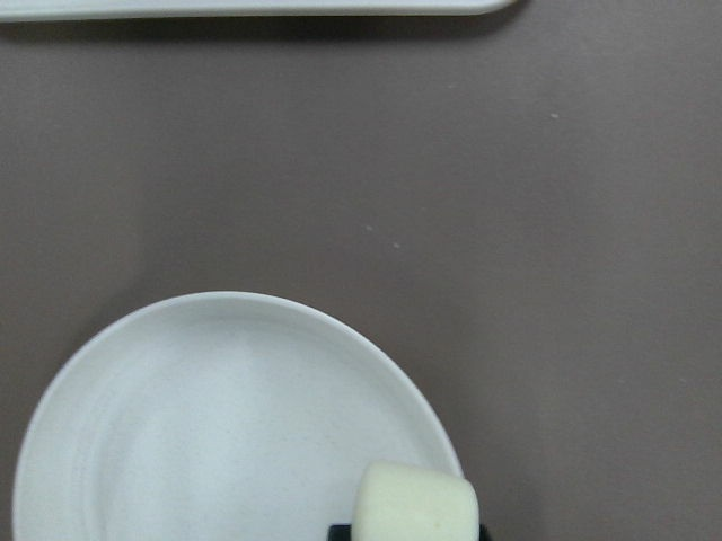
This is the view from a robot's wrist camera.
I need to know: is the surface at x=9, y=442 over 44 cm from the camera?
No.
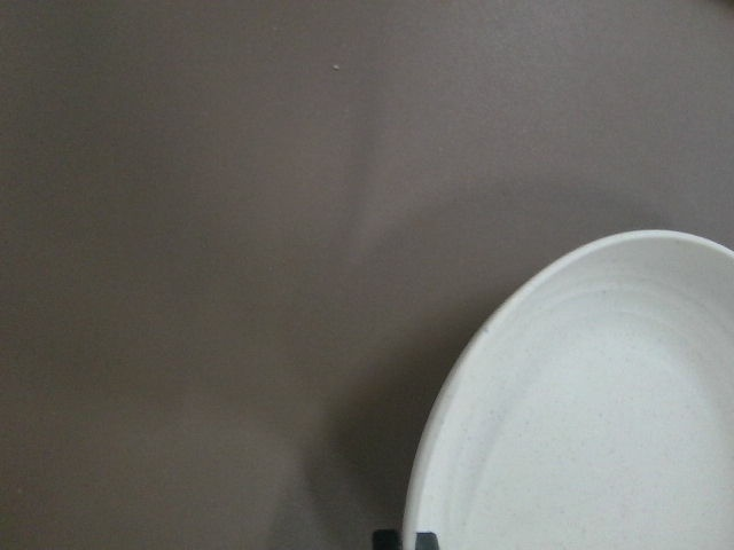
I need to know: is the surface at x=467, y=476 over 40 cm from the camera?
No.
